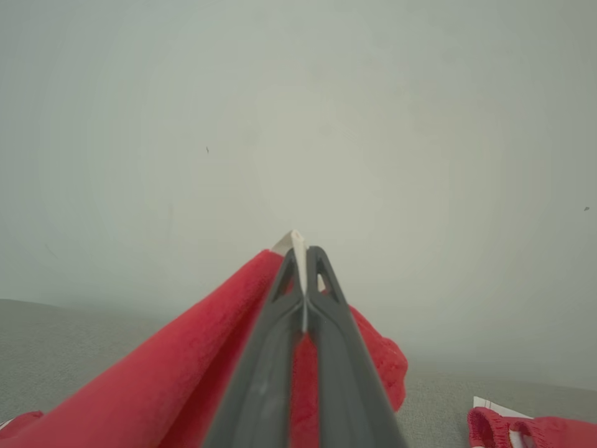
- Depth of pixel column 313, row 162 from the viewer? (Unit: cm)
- 44.3 centimeters
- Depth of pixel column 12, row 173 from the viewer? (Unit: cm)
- 55.3 centimeters
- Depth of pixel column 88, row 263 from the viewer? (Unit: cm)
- 57.8 centimeters
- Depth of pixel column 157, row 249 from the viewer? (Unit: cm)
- 54.0 centimeters
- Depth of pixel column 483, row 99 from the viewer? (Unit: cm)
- 37.4 centimeters
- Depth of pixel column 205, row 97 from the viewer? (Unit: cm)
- 44.8 centimeters
